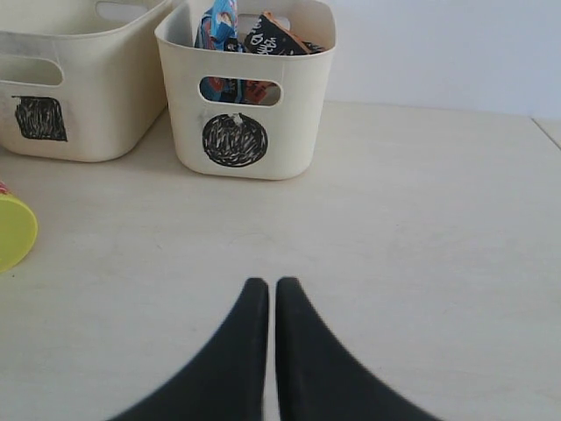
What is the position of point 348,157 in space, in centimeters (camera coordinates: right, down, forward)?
(8.5, -4.3, 52.9)

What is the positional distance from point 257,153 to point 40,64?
24.3cm

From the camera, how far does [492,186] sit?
19.49 inches

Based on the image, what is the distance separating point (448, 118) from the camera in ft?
2.078

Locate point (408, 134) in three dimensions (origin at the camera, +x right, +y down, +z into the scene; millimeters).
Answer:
(174, -78, 586)

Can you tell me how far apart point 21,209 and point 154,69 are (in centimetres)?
24.7

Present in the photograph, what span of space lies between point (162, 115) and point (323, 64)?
27.7cm

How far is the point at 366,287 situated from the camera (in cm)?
35.9

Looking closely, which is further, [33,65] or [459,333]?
[33,65]

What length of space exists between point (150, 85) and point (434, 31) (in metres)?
0.381

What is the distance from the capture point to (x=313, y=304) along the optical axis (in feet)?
1.120

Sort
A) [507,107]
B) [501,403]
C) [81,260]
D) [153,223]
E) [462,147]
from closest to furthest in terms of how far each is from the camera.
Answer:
[501,403] → [81,260] → [153,223] → [462,147] → [507,107]

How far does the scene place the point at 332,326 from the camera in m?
0.326

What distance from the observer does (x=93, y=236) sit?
391 mm

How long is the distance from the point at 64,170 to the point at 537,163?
0.558 metres

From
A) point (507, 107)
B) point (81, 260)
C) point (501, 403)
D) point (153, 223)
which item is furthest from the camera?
point (507, 107)

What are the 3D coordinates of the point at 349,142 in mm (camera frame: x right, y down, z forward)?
(91, -65, 560)

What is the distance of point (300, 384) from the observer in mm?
69

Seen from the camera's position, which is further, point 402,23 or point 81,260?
point 402,23

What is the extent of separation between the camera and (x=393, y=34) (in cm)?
59.6

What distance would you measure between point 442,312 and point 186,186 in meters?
0.276

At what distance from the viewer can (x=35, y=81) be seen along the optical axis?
1.496 feet

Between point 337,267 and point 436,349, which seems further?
point 337,267
